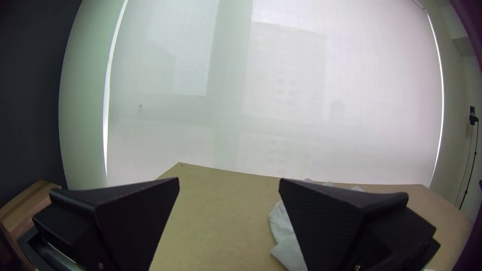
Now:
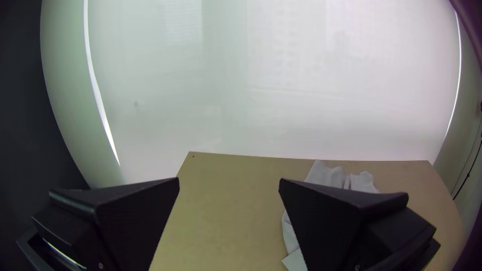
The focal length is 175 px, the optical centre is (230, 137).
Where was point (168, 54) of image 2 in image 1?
[179, 68]
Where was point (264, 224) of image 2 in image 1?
[249, 218]
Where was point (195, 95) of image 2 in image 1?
[194, 106]
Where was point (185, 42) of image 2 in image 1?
[195, 60]
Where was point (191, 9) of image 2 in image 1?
[205, 35]
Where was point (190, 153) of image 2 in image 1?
[178, 163]
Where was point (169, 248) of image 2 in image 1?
hidden
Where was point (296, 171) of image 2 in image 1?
hidden
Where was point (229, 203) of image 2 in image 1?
[212, 198]
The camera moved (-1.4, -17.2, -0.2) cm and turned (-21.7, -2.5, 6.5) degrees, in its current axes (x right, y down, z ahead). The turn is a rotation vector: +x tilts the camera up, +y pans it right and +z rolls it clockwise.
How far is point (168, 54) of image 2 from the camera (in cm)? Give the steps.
Match in image 1: (179, 68)
Lens distortion: too large to triangulate
Depth ≈ 44.1 cm
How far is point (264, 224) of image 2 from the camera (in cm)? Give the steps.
Match in image 1: (249, 218)
Lens distortion: too large to triangulate
Depth ≈ 35.4 cm
